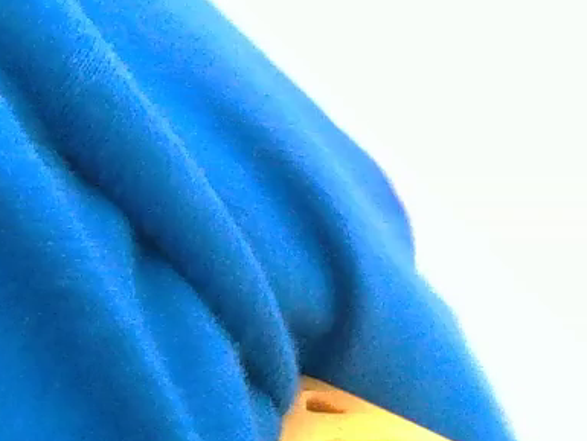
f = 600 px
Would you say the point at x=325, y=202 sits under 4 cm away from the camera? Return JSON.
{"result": false}
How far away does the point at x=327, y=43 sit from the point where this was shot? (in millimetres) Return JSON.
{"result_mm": 500}
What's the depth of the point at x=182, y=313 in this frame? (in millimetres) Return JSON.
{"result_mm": 62}
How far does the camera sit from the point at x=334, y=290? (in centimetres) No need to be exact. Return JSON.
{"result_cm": 8}
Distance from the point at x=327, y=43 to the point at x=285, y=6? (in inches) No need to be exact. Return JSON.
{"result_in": 3}
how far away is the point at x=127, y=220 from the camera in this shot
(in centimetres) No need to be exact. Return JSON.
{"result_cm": 6}
